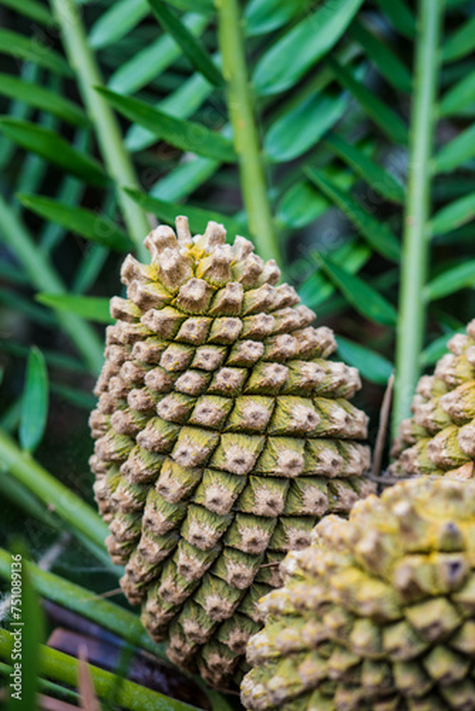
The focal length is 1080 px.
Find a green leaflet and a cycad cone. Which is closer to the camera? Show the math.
Green leaflet: at (172, 128), depth: about 98.0 cm
Cycad cone: at (215, 440), depth: about 73.7 cm
Comparison: 73.7 < 98.0
Closer: cycad cone
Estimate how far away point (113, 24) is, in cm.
114.2
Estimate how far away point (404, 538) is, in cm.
60.4
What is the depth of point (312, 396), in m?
0.774
